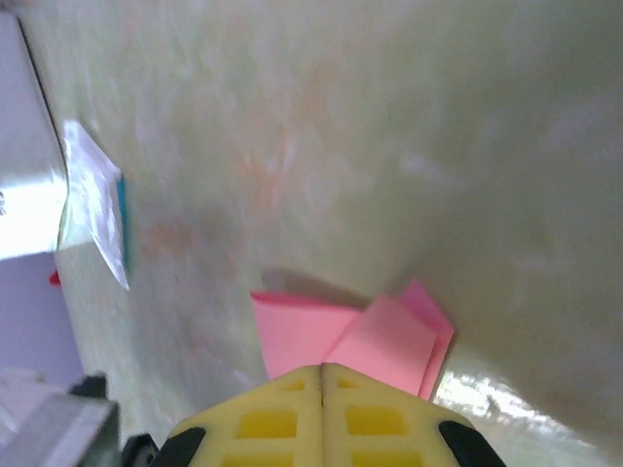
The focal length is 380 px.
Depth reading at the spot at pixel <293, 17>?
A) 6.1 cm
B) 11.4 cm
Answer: B
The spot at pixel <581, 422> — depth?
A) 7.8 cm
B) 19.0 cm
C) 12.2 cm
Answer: A
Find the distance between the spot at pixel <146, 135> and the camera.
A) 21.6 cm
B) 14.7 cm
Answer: A
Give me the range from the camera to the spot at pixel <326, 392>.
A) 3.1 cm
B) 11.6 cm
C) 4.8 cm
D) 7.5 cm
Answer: D
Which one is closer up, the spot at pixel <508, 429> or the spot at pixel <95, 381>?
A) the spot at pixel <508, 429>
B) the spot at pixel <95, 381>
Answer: A
